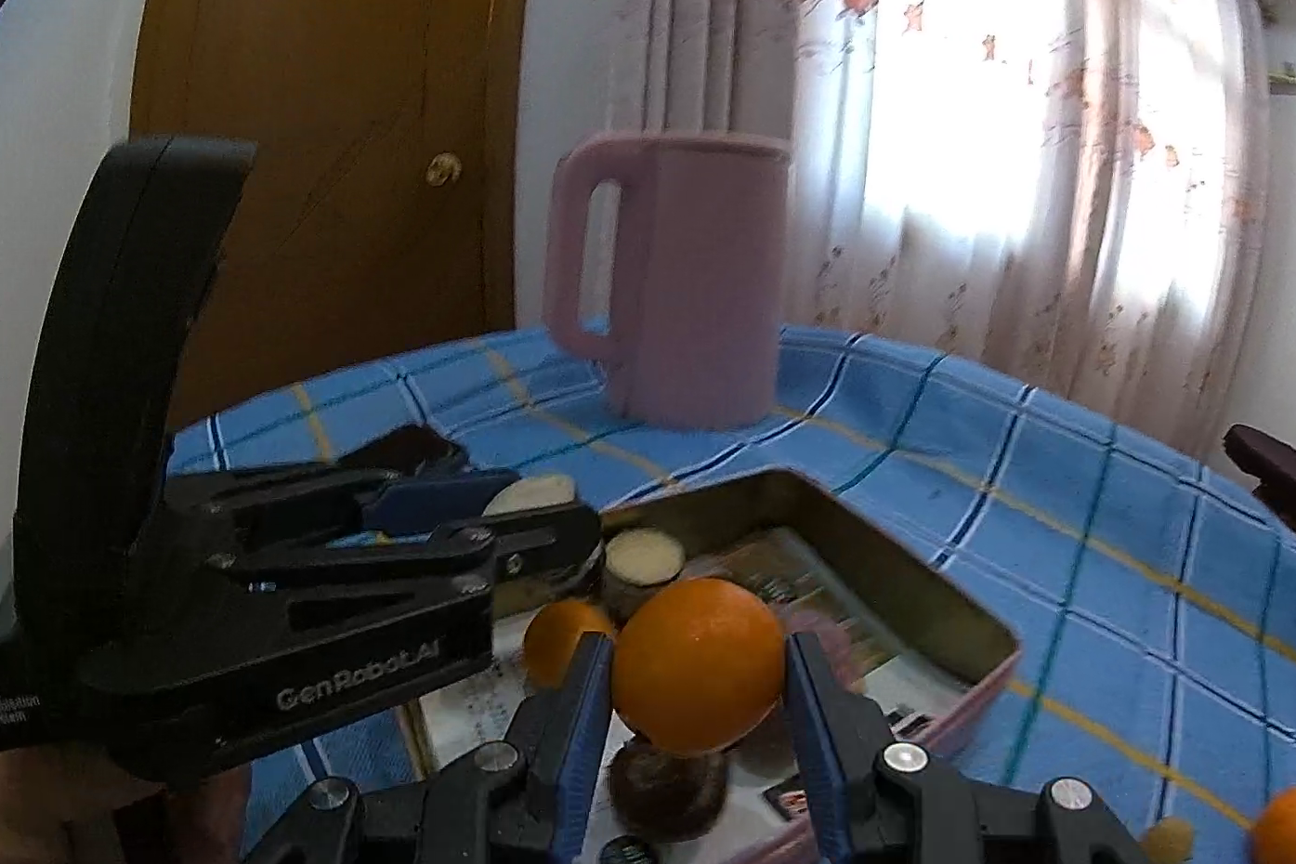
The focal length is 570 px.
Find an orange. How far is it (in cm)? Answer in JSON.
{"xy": [700, 659], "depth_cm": 10.6}
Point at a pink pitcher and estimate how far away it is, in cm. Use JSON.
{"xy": [689, 348], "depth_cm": 39.2}
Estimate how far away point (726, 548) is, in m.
0.29
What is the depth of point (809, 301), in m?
1.05
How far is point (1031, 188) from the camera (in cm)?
102.4
